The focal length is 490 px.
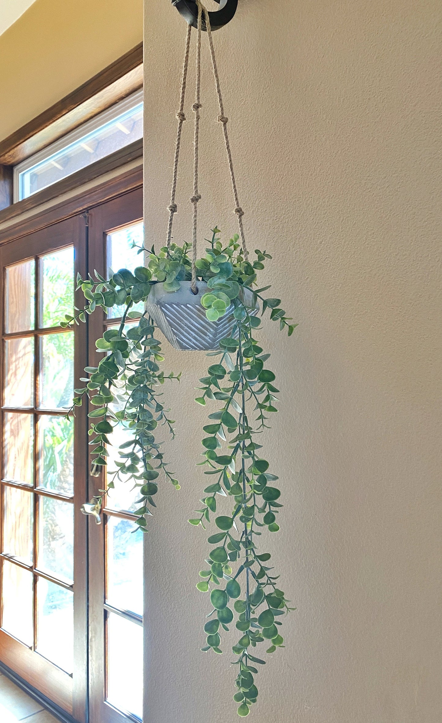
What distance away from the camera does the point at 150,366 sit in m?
0.91

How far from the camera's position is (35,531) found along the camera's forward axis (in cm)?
204

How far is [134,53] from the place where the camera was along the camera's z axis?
1519 millimetres

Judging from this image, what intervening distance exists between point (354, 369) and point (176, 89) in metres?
0.79

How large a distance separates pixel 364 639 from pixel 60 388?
4.93 feet

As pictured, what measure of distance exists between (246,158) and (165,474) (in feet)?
2.33

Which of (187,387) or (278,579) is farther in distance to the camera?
(187,387)

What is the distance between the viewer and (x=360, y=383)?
32.3 inches

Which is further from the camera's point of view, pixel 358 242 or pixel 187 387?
pixel 187 387

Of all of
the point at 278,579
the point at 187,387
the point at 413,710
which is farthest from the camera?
the point at 187,387

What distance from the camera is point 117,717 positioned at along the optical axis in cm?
157

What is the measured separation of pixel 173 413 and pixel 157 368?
0.23 m

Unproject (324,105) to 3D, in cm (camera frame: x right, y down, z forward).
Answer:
(18, -46, 87)

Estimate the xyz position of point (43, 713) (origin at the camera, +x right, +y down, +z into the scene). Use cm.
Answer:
(-70, 139, 191)

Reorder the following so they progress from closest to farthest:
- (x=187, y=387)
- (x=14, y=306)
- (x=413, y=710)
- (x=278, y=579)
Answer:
1. (x=413, y=710)
2. (x=278, y=579)
3. (x=187, y=387)
4. (x=14, y=306)

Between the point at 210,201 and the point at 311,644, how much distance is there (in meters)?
0.89

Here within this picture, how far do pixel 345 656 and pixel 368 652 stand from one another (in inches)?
1.7

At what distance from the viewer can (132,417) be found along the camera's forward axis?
2.91ft

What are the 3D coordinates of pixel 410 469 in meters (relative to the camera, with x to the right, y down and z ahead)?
(0.30, 0.17, 0.76)

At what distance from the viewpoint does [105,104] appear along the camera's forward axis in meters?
1.76

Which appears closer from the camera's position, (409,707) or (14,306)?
(409,707)

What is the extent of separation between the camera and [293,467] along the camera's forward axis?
0.90 m

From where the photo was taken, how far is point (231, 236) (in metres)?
1.01
